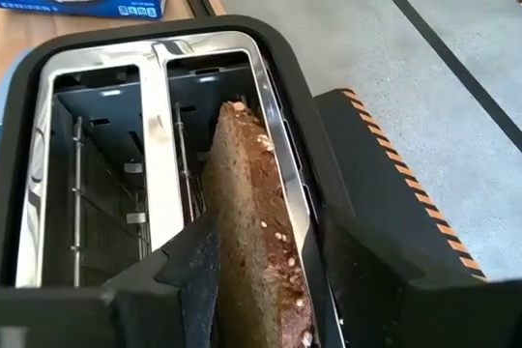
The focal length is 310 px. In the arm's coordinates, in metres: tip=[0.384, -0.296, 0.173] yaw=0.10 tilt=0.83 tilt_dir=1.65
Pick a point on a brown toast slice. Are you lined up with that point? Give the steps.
Brown toast slice: at (265, 305)
Where the gripper would land if it went straight down: (263, 230)
Offset right in the picture ≈ 0.000 m
Offset up in the picture ≈ -0.025 m
Picture right, in the arm's axes = (cos(yaw), sin(yaw)) = (cos(0.10), sin(0.10)) = (0.995, 0.100)
Picture up, in the arm's axes = (-sin(yaw), cos(yaw)) = (-0.100, 0.995)
Move = offset right × picture right + offset up × picture up = 0.000 × (0.995, 0.100) + (-0.025) × (-0.100, 0.995) = (0.003, -0.025) m
New position = tip + move = (0.384, -0.296) + (0.003, -0.025) = (0.387, -0.321) m
Length of the move = √(0.003² + (-0.025)²) = 0.025 m
Lined up (within 0.02 m)? 0.025 ≥ 0.02, so no
